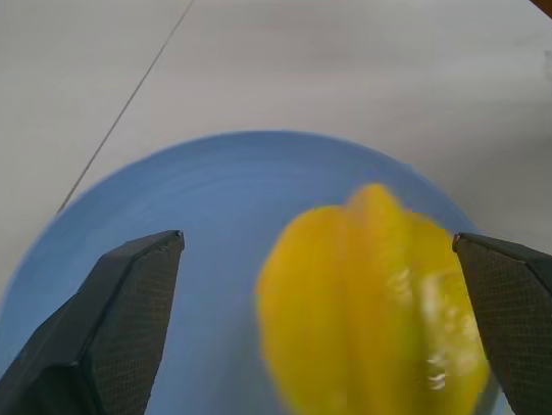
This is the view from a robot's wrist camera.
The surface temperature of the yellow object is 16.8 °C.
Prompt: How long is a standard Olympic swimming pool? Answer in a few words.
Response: 50 metres

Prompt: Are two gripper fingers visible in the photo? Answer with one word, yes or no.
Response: Yes

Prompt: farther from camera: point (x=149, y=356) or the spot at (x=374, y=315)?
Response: The spot at (x=374, y=315).

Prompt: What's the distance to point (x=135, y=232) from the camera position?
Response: 202 mm.

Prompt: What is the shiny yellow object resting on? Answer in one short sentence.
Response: The yellow object is on a round blue plate.

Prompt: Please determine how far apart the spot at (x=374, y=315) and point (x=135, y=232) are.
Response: 138 mm.

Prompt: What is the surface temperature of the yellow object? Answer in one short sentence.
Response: The surface temperature of the yellow object is 16.8 °C.

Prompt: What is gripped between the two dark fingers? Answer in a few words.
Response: Nothing, the fingers are apart.

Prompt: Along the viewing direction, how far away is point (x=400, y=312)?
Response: 103 mm.

